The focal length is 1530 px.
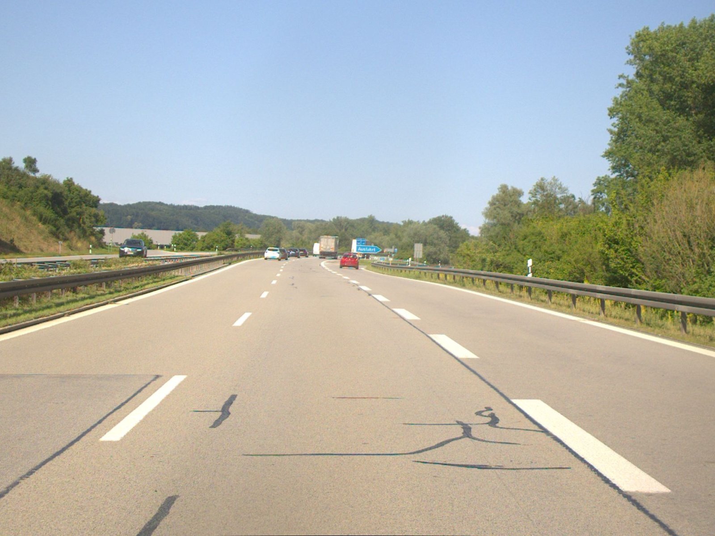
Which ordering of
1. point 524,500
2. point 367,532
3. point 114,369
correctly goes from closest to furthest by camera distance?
1. point 367,532
2. point 524,500
3. point 114,369

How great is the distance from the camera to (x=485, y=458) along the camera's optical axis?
11270 millimetres

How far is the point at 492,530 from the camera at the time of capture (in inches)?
330

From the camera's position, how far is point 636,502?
9.30 m

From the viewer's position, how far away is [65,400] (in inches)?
594

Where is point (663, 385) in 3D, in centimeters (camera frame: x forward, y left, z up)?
(1751, -349, -134)

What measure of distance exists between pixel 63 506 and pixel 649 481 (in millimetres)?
3850

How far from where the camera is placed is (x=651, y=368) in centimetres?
1993

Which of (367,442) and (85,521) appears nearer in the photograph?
(85,521)

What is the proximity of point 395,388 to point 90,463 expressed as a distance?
20.8 ft

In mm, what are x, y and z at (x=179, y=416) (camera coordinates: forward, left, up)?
(13756, 1600, -1330)

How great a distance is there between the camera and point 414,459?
11192 mm

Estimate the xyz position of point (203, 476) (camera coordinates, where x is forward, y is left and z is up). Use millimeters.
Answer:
(10265, 1036, -1388)

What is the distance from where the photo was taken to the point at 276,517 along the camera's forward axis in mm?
8723

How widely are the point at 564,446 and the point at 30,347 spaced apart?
1254 cm

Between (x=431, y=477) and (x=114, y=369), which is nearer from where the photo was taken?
(x=431, y=477)

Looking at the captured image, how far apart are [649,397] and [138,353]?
8.31 m

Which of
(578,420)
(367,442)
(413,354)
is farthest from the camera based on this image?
(413,354)

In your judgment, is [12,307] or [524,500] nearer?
[524,500]

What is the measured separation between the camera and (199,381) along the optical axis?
17.5 metres

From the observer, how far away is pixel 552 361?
822 inches

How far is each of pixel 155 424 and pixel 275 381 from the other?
14.2 feet

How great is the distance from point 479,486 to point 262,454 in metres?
2.10
